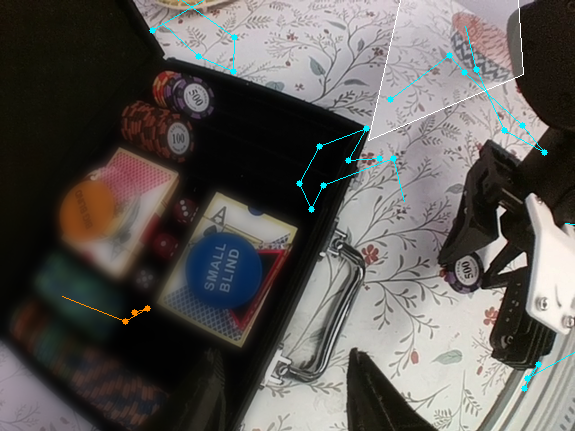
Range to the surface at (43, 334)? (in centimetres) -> 15.4 cm.
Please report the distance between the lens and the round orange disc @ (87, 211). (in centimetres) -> Maybe 19.2 cm.
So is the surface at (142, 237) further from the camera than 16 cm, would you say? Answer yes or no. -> yes
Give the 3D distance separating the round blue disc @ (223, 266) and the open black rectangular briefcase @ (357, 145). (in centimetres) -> Just about 13.8 cm.
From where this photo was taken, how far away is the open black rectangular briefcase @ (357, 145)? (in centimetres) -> It's about 23.4 cm away.
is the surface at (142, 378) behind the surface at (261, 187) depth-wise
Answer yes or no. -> no
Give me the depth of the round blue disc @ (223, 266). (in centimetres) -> Approximately 18.5 cm.
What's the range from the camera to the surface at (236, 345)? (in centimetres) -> Close to 18.2 cm.
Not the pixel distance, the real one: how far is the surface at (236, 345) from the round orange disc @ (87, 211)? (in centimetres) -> Somewhere around 14.3 cm.
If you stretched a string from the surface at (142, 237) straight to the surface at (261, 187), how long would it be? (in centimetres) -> 9.9 cm or so.
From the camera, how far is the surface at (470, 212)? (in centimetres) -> The camera is 17.3 cm from the surface at (470, 212).
